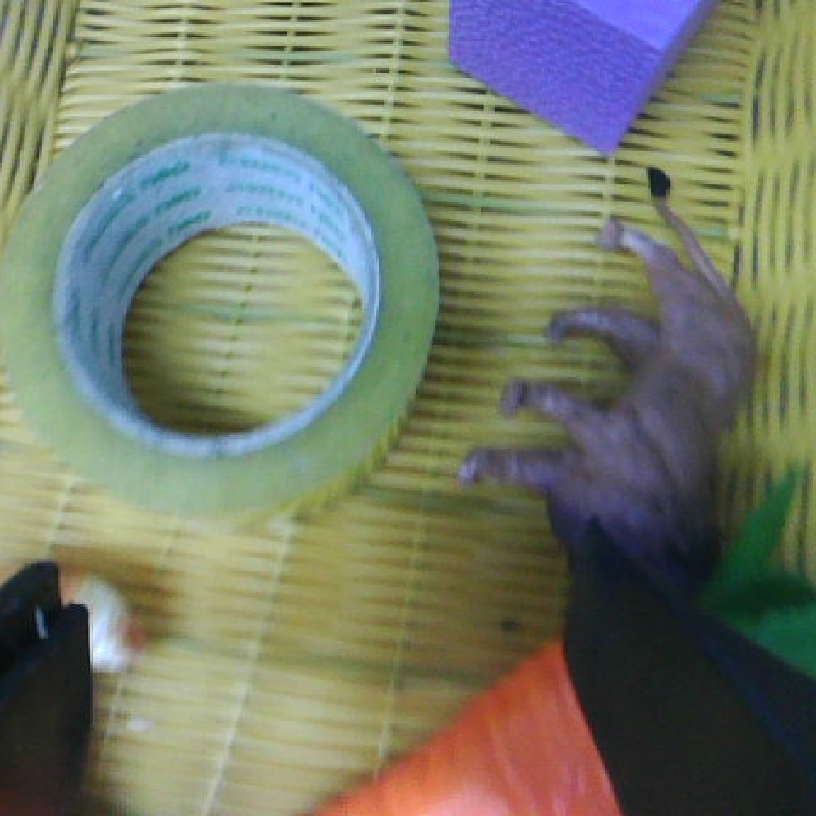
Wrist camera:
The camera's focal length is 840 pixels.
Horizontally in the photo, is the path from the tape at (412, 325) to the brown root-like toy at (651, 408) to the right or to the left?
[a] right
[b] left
a
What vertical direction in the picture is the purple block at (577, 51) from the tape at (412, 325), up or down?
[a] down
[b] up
b
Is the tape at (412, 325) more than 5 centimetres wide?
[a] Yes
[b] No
a
